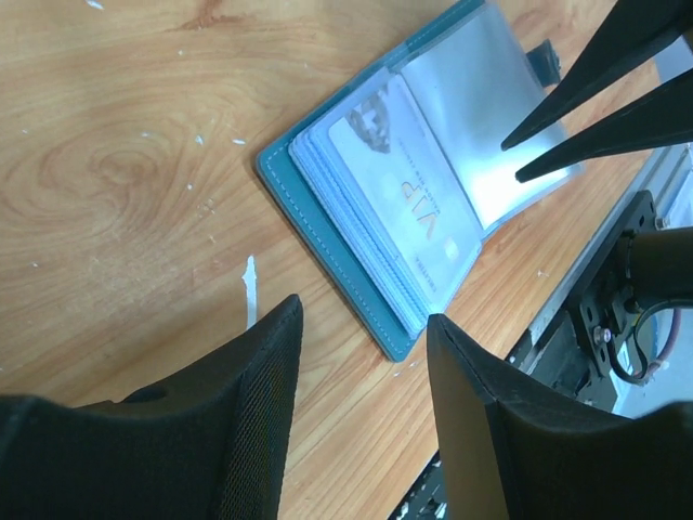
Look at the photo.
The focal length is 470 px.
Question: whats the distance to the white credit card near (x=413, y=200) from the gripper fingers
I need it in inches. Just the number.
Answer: 2.7

